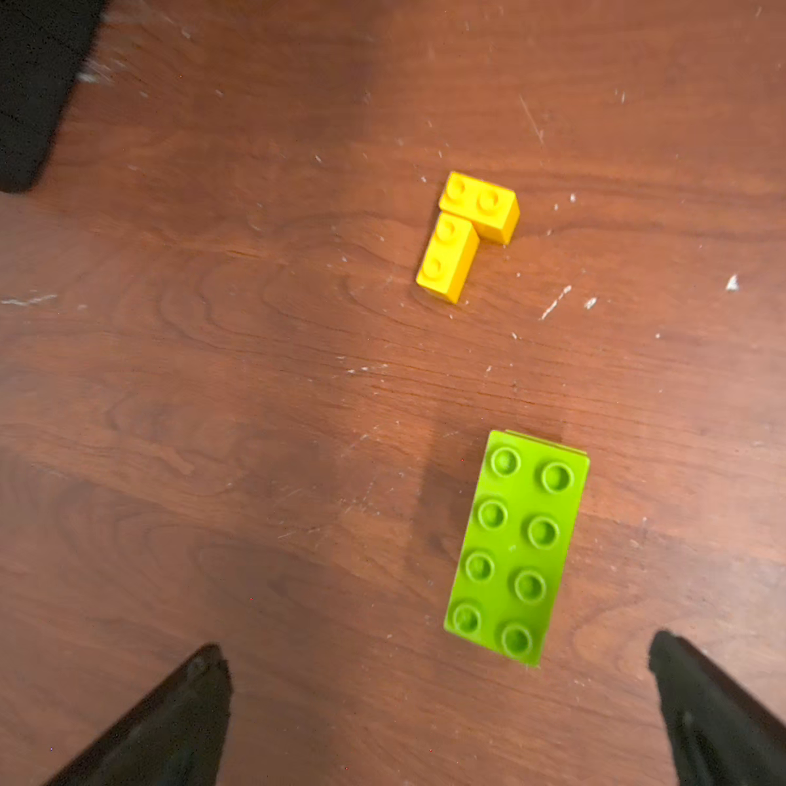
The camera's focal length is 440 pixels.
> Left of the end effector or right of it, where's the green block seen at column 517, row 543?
right
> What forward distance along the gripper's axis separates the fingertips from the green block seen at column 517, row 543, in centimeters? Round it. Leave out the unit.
4
